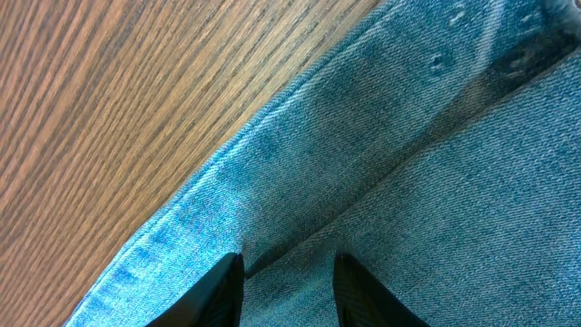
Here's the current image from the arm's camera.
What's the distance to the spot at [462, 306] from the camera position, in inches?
About 3.6 inches from the camera.
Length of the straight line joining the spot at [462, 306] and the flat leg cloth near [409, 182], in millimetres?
roughly 44 millimetres
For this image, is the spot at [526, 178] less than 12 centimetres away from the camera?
yes
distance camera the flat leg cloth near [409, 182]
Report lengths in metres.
Estimated at 0.086 metres.
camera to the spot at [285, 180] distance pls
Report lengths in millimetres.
Estimated at 96 millimetres.
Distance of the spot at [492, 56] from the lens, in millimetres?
Around 72 millimetres.
